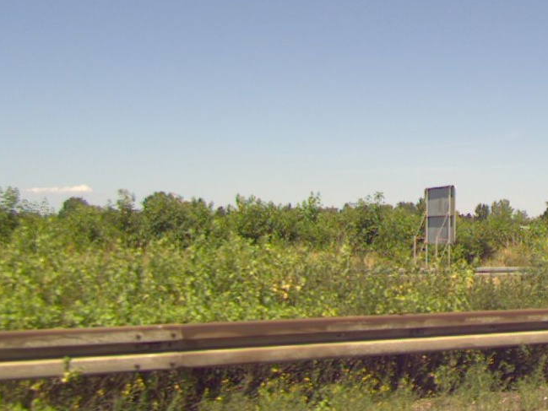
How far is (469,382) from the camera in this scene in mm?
6639

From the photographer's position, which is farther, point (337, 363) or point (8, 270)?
point (8, 270)

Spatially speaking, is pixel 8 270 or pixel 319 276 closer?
pixel 8 270

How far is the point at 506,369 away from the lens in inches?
277

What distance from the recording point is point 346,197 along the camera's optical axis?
3790cm

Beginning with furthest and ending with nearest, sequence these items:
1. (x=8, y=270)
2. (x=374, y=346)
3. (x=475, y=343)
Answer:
(x=8, y=270) → (x=475, y=343) → (x=374, y=346)

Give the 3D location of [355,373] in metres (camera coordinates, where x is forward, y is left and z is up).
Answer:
(6.71, -0.66, -1.29)

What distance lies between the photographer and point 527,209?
40280mm

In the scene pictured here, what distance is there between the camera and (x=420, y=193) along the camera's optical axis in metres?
31.4

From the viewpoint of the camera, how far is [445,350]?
22.9ft

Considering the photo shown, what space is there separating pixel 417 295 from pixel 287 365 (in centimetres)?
114

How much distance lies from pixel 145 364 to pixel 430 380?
93.5 inches

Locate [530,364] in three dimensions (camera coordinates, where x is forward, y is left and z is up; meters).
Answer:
(6.96, -2.21, -1.34)

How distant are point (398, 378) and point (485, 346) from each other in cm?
93

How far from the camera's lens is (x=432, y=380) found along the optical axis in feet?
21.5

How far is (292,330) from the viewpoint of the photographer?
6.23 m

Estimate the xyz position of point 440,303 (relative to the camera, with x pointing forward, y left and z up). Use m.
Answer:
(6.73, -1.35, -0.78)

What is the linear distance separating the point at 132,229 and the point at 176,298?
27.3m

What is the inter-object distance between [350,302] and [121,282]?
5.82 ft

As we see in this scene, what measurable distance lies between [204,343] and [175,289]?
2.02 ft

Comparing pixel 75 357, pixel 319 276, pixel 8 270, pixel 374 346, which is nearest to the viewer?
pixel 75 357

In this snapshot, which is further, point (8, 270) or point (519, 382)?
point (8, 270)

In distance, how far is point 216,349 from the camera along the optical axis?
6107 mm
